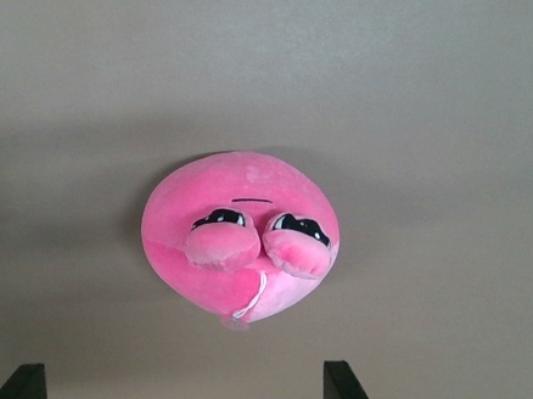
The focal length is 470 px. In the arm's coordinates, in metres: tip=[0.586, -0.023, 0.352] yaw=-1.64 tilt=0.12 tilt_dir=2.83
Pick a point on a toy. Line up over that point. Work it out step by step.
Toy: at (241, 234)
Where the gripper would land: (206, 220)
Offset right in the picture ~ 0.025 m
Offset up in the picture ~ -0.005 m
Picture right, in the arm's axes = (cos(yaw), sin(yaw)) = (cos(-1.64), sin(-1.64)) = (-0.069, -0.998)
Picture up, in the arm's axes = (-sin(yaw), cos(yaw)) = (0.998, -0.069)
Move = offset right * picture right + offset up * picture up = 0.025 * (-0.069, -0.998) + (-0.005) * (0.998, -0.069) = (-0.007, -0.025) m
New position = tip + move = (0.586, -0.023) + (-0.007, -0.025) = (0.579, -0.048) m
Distance to move = sqrt((-0.007)**2 + (-0.025)**2) = 0.026 m
Lined up already (within 0.02 m)? 0.026 >= 0.02, so no
